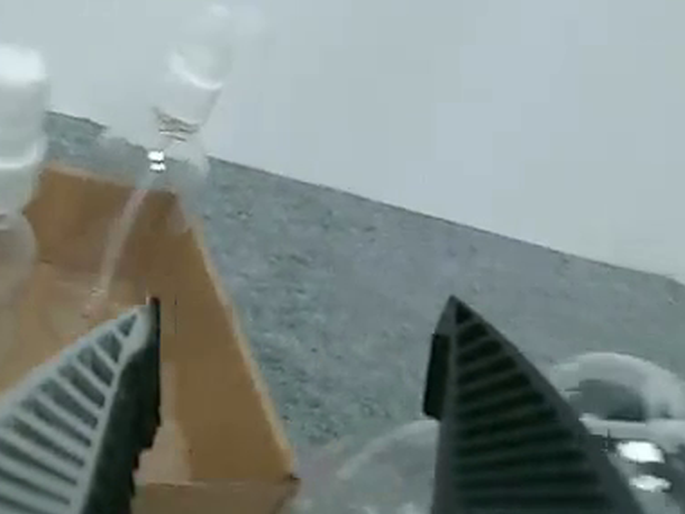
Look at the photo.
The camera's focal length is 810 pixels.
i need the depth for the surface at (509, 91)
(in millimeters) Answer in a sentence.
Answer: The depth is 559 millimeters.
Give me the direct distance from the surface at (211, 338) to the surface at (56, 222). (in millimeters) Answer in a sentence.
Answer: That's roughly 90 millimeters.
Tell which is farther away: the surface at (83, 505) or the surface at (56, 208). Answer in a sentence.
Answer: The more distant is the surface at (56, 208).
